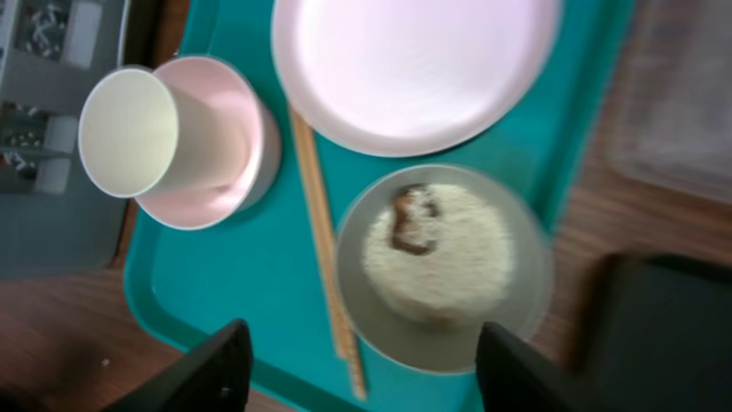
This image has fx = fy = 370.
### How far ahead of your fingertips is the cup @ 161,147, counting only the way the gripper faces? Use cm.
13.9cm

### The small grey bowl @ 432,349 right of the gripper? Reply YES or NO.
YES

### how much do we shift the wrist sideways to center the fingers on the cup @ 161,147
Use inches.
4.7in to the left

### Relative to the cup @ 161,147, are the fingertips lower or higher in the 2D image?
lower

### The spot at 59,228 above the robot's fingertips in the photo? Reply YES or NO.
YES

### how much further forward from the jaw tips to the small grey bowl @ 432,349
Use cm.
9.6cm

